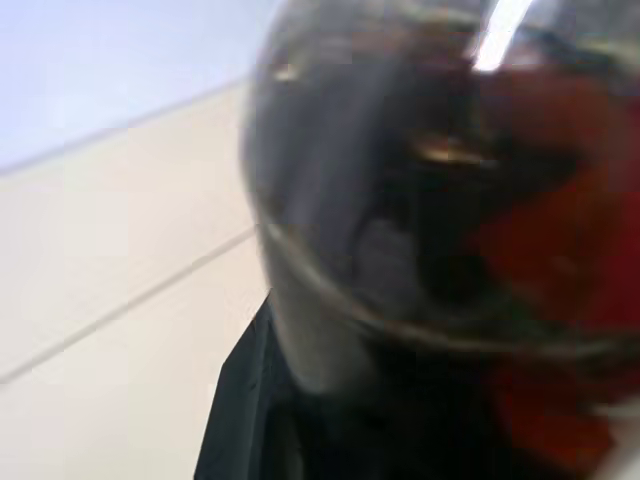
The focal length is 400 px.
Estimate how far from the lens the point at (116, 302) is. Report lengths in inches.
10.4in
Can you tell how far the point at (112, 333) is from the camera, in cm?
24.3cm
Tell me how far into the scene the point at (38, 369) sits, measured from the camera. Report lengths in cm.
22.8cm
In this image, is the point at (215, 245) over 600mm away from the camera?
No
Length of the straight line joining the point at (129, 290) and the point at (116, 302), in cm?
1.2cm
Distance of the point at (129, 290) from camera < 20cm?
No
